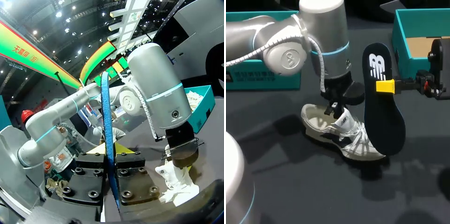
The point at (115, 28) or the point at (145, 75): which one is nearer the camera?
Answer:
The point at (145, 75).
Given the point at (123, 26) and the point at (51, 44), return the one closer to the camera.
Answer:
The point at (51, 44).
Looking at this photo, what's the depth of the point at (152, 96)? A rough figure will do.
Answer:
Around 0.2 m.
Now find how far the point at (145, 75) is from the point at (51, 44). A rough figure will do.
Answer:
Around 6.3 m.
Please determine how far apart the point at (123, 26) and the point at (152, 96) are. A rough figure will do.
Answer:
Around 7.3 m.
